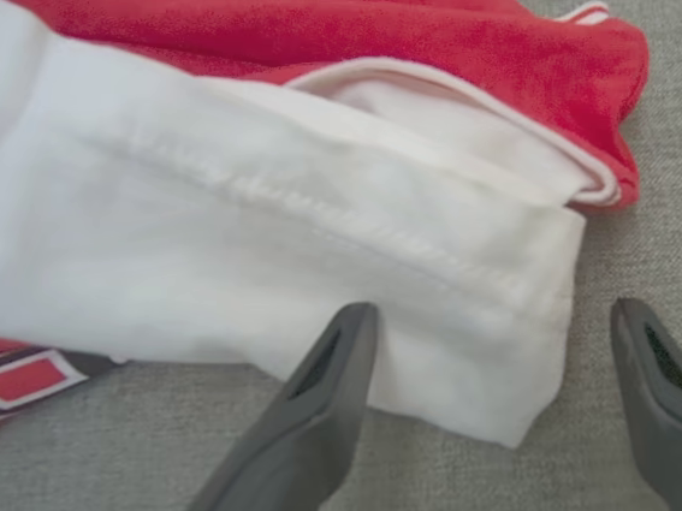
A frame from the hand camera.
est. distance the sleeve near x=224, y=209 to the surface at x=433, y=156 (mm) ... 37
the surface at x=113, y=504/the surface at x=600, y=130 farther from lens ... surface at x=113, y=504
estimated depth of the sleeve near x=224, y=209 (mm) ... 110
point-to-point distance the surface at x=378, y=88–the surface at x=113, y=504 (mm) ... 99
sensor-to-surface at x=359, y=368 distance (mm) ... 100
